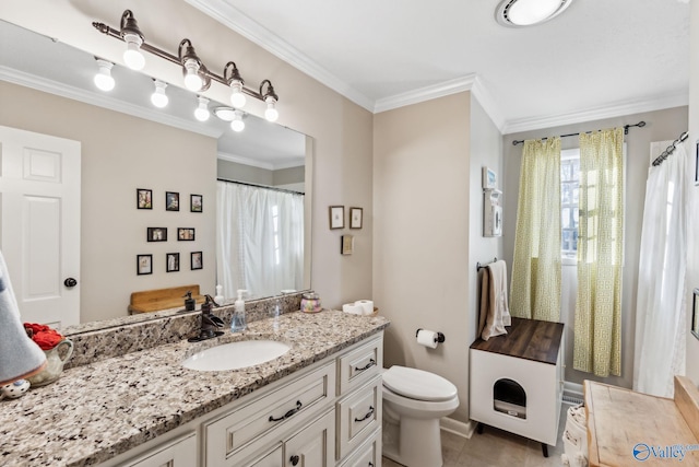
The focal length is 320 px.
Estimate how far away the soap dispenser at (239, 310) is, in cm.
155.3
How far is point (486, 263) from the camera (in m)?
2.48
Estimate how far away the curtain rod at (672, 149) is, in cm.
213.9
